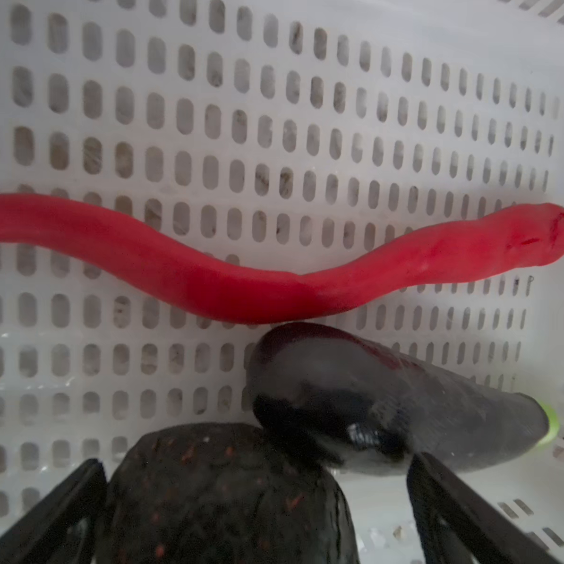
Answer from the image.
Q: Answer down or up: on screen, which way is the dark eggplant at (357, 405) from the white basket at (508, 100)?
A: down
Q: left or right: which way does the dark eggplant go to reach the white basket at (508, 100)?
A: right
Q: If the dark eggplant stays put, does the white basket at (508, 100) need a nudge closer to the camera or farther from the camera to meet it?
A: closer
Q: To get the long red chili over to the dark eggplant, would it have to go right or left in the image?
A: left
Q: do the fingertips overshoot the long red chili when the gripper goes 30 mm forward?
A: no
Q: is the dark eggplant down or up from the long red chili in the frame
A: down
